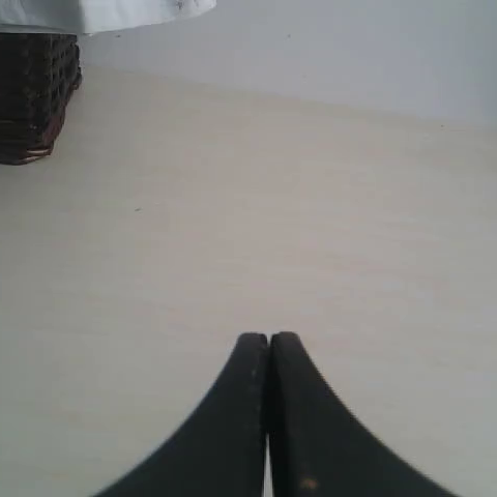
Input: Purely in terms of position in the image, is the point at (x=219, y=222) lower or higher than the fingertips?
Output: higher
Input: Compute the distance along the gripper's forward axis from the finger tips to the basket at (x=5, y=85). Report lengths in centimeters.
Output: 35.1 cm
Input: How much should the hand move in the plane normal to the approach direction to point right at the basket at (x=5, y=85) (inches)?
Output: left 8.5 in and up 1.3 in
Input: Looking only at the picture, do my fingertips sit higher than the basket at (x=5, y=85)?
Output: no
